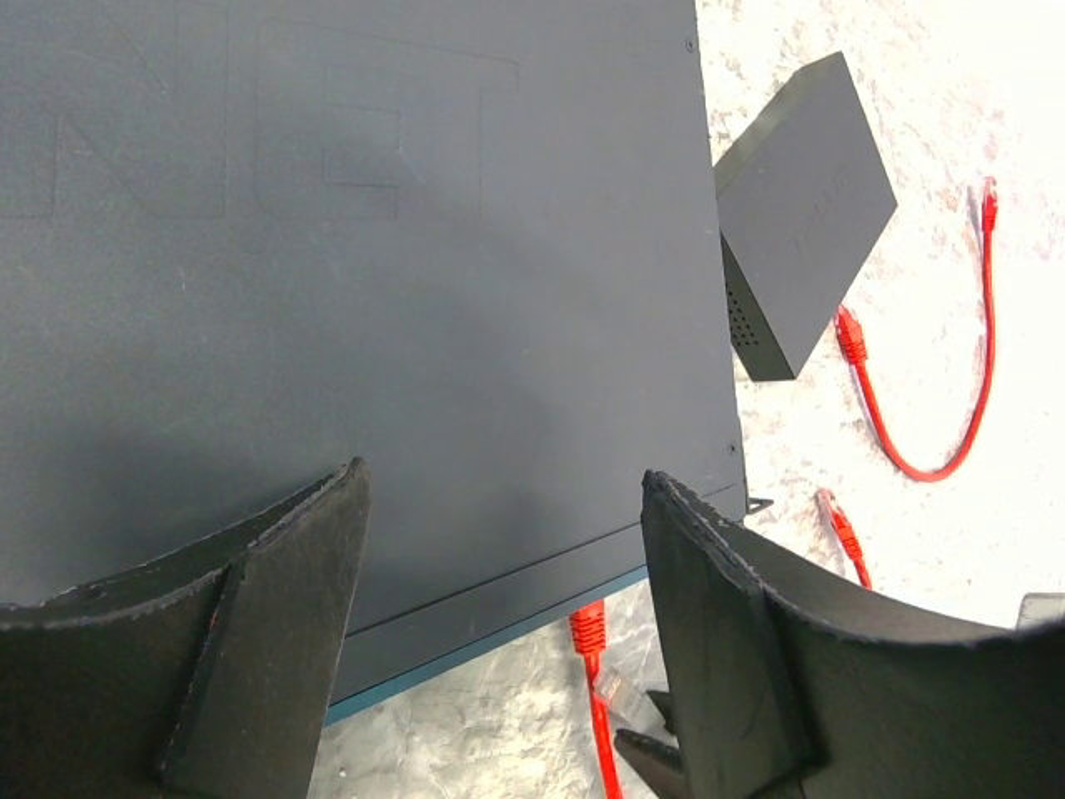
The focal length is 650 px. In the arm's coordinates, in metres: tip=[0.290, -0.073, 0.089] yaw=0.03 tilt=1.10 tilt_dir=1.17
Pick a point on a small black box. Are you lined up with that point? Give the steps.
Small black box: pixel (804, 187)
Going straight down, the gripper lands at: (427, 474)
Gap right in the image ≈ 0.216 m
Gap up in the image ≈ 0.139 m
Image right, in the arm's axes = (cos(yaw), sin(yaw)) = (cos(0.03), sin(0.03)) = (1.000, 0.030)
Image up, in the arm's axes = (-sin(yaw), cos(yaw)) = (-0.030, 1.000)
Move = gap right × image right + gap up × image up = 0.216 × (1.000, 0.030) + 0.139 × (-0.030, 1.000) = (0.212, 0.145) m
Goal = tip + move = (0.290, -0.073) + (0.212, 0.145) = (0.502, 0.072) m
Length of the move = √(0.212² + 0.145²) = 0.257 m
Lined up (within 0.02 m)? 0.257 ≥ 0.02, so no
